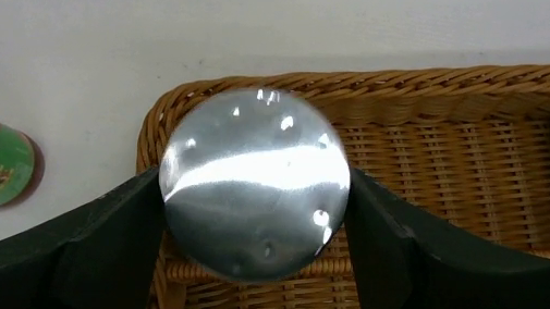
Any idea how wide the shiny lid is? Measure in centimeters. Approx. 5.4 centimeters.
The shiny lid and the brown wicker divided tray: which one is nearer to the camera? The shiny lid.
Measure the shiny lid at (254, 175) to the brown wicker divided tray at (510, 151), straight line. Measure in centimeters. Approx. 23.3 centimeters.
